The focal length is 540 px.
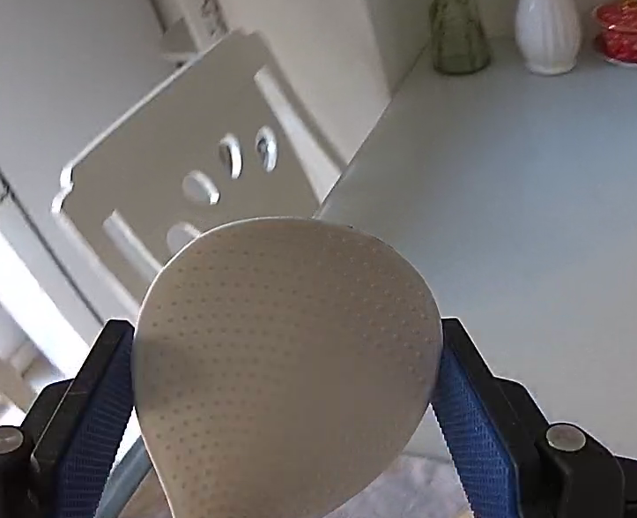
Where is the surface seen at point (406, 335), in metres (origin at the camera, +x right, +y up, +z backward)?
(0.019, -0.017, -0.115)

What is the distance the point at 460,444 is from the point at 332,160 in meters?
0.694

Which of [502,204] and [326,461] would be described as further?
[502,204]

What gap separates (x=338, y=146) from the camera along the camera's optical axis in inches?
35.32

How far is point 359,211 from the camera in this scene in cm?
60.7

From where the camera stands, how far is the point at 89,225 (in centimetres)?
49.5

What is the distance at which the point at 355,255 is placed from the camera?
0.118 metres

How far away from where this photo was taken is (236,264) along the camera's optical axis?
0.116 meters

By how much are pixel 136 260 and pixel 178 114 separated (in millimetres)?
177

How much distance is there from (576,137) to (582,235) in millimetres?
178

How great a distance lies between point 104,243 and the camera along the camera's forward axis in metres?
0.508

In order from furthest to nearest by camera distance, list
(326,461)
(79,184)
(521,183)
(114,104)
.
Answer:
(114,104) → (521,183) → (79,184) → (326,461)

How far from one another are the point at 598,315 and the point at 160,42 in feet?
3.322

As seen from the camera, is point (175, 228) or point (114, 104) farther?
point (114, 104)

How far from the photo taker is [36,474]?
0.231 ft

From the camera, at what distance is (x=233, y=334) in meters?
0.111

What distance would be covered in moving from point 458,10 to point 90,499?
796mm

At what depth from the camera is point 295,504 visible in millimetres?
104

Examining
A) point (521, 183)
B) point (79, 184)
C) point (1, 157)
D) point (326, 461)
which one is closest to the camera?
point (326, 461)

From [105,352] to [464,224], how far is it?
0.481 meters

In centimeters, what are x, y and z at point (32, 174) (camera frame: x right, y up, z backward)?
(-55.3, 15.3, -93.7)

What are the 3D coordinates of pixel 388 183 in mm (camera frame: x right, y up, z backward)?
(83, 88, -632)

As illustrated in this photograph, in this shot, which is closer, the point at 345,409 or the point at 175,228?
the point at 345,409
